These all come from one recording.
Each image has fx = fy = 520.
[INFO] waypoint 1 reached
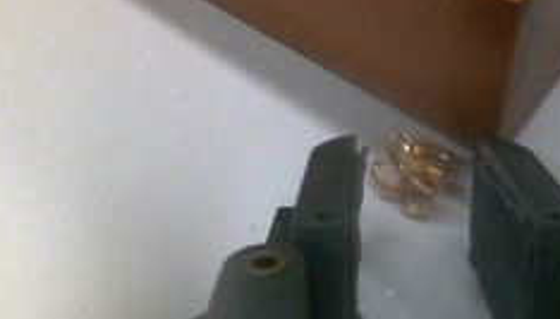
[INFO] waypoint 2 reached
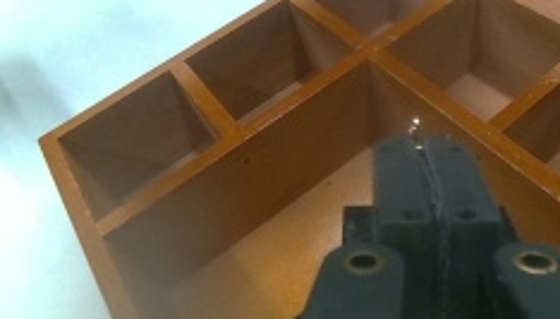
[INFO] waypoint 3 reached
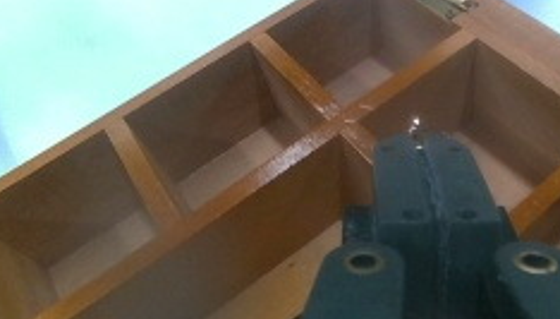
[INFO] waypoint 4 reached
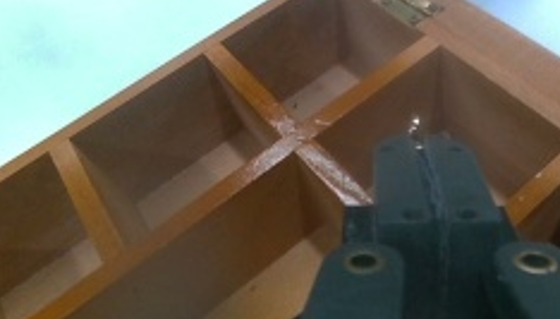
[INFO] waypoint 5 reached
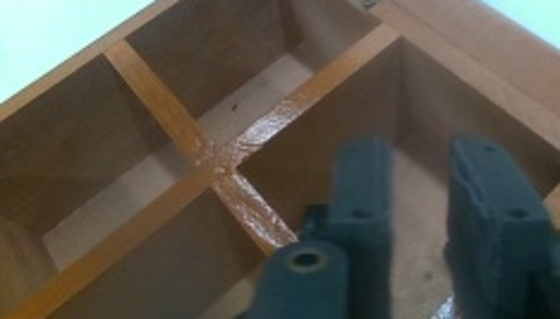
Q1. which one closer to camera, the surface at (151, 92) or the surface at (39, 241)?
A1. the surface at (151, 92)

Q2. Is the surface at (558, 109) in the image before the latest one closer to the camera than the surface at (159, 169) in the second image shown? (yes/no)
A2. yes

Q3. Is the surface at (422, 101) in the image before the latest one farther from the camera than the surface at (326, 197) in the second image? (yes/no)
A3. no

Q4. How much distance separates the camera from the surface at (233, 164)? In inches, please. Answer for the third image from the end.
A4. ~9.4 inches

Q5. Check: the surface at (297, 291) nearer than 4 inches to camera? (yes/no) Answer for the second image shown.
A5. no

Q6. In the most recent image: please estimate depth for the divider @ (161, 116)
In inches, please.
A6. ~5.7 inches

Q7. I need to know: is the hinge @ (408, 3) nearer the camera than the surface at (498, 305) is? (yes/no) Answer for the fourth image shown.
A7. no

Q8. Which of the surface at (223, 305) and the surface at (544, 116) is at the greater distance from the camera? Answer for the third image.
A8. the surface at (223, 305)

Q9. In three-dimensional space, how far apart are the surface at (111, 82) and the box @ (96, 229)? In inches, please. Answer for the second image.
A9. ~6.4 inches

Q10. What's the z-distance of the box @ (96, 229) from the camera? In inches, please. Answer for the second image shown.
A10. ~7.6 inches

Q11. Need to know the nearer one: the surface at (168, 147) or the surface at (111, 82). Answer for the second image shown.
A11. the surface at (168, 147)

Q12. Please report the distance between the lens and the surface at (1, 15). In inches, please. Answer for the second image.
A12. ~16.7 inches

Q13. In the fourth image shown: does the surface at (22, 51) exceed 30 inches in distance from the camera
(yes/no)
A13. no

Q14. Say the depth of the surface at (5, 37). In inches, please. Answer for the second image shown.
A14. ~15.8 inches

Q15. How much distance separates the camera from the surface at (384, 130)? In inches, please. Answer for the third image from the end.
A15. ~7.3 inches

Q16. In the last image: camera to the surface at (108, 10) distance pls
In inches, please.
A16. ~10.2 inches

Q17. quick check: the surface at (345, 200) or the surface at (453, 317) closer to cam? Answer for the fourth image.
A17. the surface at (453, 317)

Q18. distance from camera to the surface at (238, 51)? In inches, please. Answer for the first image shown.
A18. ~6.0 inches

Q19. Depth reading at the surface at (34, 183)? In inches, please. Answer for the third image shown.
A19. ~8.0 inches

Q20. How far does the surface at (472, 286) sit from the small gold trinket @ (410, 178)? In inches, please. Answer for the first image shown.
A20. ~1.1 inches

